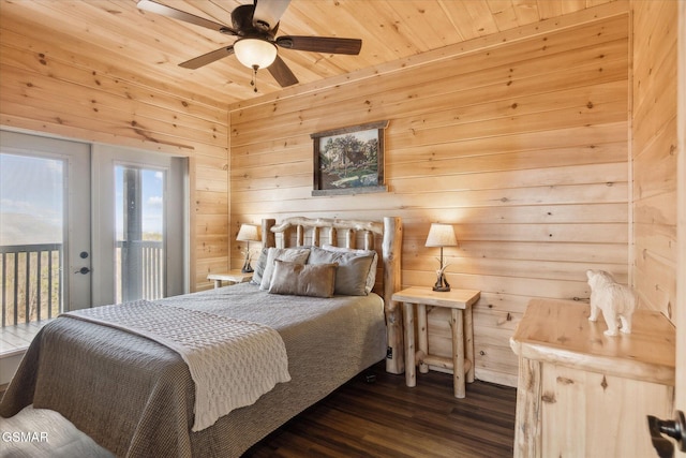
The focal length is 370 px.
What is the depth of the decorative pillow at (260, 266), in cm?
362.1
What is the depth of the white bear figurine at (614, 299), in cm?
118.8
